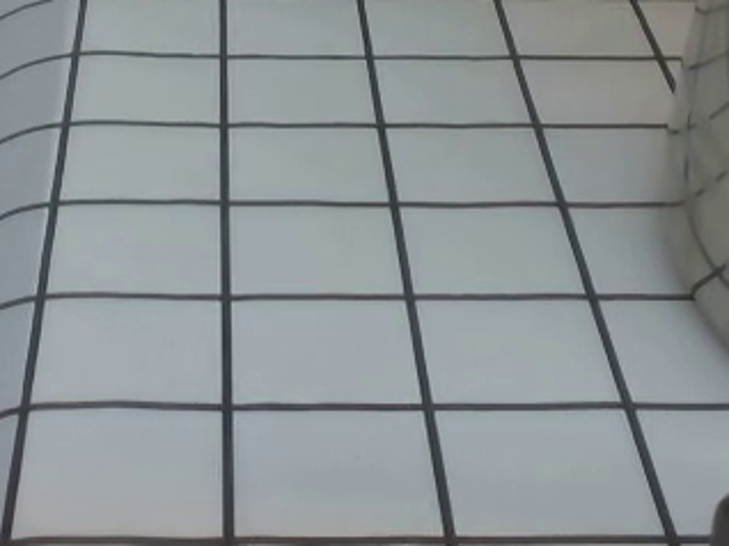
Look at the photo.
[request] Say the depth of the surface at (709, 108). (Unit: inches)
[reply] roughly 13.9 in
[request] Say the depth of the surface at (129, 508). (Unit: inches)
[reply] roughly 12.6 in
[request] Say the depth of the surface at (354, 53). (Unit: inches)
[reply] roughly 18.7 in
